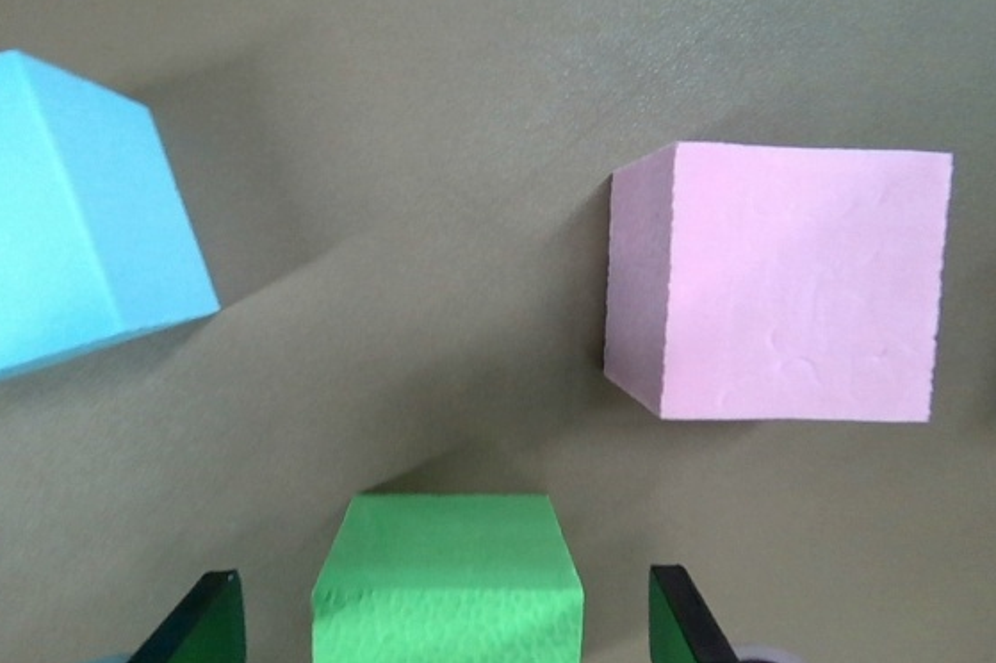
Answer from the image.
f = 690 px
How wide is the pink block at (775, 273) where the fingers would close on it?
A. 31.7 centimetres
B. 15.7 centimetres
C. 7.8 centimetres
C.

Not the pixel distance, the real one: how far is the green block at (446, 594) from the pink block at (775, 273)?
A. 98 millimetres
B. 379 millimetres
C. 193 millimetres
A.

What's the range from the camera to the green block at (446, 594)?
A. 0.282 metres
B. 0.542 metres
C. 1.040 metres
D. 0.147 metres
D.

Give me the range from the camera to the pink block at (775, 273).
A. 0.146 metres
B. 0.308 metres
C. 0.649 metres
A.

